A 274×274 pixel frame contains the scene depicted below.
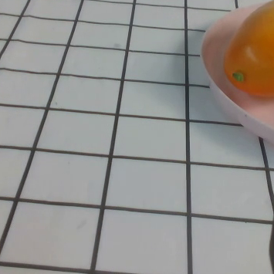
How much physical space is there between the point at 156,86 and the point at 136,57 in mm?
40

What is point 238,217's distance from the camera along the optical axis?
0.857 feet

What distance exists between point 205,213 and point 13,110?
5.87 inches

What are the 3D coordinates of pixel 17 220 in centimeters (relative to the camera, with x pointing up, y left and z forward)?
(-4.6, 6.5, 25.6)

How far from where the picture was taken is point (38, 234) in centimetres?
25.0

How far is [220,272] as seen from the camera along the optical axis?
237 mm

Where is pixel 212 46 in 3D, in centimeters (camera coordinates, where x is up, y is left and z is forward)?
(7.0, -5.9, 36.0)

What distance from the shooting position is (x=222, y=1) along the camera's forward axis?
17.26 inches

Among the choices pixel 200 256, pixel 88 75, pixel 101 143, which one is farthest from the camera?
pixel 88 75

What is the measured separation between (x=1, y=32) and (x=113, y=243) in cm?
22.8

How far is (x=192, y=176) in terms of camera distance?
0.923 feet

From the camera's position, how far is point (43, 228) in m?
0.253

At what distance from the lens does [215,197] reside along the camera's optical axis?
10.66 inches

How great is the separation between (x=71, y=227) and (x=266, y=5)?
203mm

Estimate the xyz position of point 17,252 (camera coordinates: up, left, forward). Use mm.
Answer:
(-59, 61, 243)

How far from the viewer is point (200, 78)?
0.352 meters

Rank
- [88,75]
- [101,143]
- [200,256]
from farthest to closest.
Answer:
[88,75] > [101,143] > [200,256]

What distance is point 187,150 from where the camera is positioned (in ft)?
0.973

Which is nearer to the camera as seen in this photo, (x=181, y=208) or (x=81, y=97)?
(x=181, y=208)

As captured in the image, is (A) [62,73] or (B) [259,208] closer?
(B) [259,208]

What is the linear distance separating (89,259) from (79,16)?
24.4 cm

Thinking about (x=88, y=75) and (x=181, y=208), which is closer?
(x=181, y=208)

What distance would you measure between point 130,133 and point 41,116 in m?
0.063
